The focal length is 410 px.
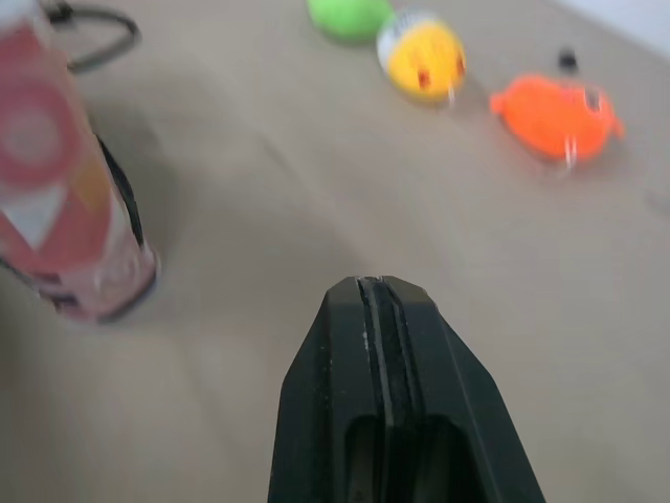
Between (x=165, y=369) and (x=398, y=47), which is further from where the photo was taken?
(x=398, y=47)

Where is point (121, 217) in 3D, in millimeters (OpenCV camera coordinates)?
(-104, -17, 199)

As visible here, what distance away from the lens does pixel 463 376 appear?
0.07 metres

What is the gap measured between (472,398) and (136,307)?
0.731 feet

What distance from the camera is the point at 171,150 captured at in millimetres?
306

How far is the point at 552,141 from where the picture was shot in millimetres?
324

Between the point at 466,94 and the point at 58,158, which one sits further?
the point at 466,94

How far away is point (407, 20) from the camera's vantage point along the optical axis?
0.35m

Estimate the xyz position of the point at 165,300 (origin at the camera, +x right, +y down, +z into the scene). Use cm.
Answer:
(-10.0, 2.9, 24.1)

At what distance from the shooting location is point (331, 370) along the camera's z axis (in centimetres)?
6.3

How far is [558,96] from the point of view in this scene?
12.29 inches

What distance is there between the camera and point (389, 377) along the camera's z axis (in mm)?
63

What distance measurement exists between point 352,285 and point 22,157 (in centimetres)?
13.3

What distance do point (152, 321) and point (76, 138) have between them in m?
0.11

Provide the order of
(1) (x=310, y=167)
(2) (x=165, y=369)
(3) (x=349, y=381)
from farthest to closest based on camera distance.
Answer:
(1) (x=310, y=167) → (2) (x=165, y=369) → (3) (x=349, y=381)

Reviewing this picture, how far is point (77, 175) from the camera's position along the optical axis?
161mm

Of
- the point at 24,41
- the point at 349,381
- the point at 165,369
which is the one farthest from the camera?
the point at 165,369

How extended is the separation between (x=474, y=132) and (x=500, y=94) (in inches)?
2.46

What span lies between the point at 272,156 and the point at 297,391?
0.27 meters

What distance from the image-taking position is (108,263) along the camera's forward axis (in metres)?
0.20

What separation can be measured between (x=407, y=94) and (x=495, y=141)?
0.09 meters

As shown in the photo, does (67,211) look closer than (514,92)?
Yes

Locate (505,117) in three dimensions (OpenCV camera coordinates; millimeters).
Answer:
(140, -110, 336)
